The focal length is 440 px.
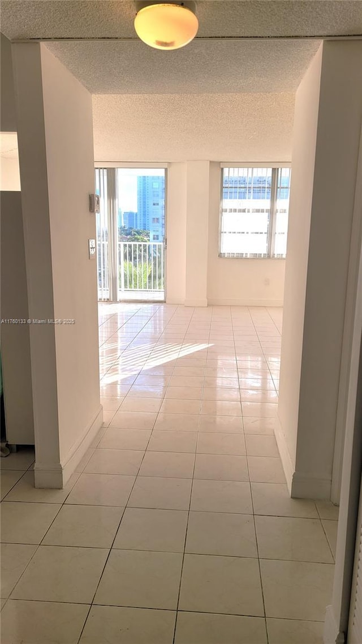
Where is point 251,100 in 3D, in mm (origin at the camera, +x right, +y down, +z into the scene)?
(593, -1851, 3699)

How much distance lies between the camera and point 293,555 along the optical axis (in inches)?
71.7

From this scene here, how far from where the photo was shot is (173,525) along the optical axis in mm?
2002

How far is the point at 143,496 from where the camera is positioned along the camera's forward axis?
7.30 ft

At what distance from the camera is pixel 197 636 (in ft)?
4.74

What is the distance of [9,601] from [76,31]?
2.27m

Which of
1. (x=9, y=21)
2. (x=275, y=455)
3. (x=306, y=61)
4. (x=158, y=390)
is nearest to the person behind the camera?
(x=9, y=21)

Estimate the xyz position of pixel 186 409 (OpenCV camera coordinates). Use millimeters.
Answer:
(40, 658, 3334)

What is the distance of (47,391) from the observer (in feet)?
7.29

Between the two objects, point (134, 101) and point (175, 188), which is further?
point (175, 188)

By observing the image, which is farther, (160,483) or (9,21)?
(160,483)

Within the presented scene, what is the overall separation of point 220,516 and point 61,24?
2.26m

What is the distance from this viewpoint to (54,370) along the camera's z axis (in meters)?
2.21

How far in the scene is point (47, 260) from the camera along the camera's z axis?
211 centimetres

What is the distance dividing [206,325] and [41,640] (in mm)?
4920

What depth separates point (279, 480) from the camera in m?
2.39

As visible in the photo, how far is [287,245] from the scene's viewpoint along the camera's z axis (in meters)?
2.73

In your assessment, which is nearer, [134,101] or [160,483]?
[160,483]

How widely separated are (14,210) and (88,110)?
0.83 meters

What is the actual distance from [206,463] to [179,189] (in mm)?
5843

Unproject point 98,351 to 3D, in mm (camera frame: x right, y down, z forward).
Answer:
(-562, 197, 3000)

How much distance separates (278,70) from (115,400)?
2488mm

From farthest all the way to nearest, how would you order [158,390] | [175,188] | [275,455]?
1. [175,188]
2. [158,390]
3. [275,455]
